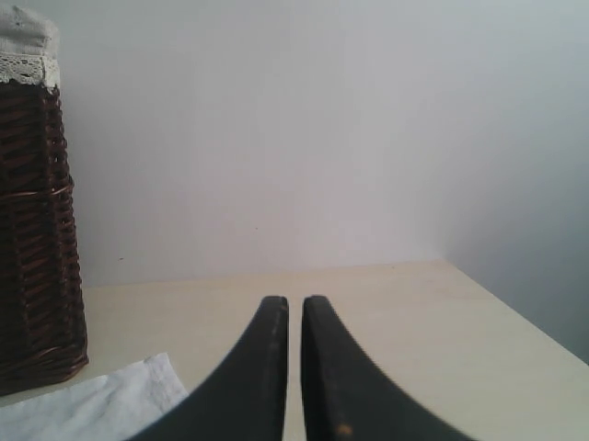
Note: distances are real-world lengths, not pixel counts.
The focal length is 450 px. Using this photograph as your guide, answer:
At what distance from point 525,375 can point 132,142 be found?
0.59 metres

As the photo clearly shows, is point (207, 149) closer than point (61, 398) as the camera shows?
No

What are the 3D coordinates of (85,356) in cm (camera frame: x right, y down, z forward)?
(-23.8, 17.7, 52.6)

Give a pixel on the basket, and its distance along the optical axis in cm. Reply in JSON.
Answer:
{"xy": [32, 231], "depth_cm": 45.5}

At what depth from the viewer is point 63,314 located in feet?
1.62

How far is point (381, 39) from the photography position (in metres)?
0.68

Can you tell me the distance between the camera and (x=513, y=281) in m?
0.88

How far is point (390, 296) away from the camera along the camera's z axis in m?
0.71

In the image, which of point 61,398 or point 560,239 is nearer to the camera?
point 61,398

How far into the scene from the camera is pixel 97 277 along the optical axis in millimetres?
734

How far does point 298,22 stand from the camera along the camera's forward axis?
0.65 meters

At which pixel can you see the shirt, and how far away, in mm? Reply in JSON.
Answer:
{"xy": [93, 404], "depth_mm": 468}

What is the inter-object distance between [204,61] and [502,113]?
486 millimetres

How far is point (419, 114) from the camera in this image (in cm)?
73.2

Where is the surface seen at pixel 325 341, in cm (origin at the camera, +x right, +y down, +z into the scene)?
(0.6, 2.8, 9.0)

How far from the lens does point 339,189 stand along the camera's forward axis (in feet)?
2.47

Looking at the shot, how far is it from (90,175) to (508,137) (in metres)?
0.68

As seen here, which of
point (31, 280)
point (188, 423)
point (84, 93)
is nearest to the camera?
point (188, 423)

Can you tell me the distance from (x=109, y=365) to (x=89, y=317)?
13.4cm
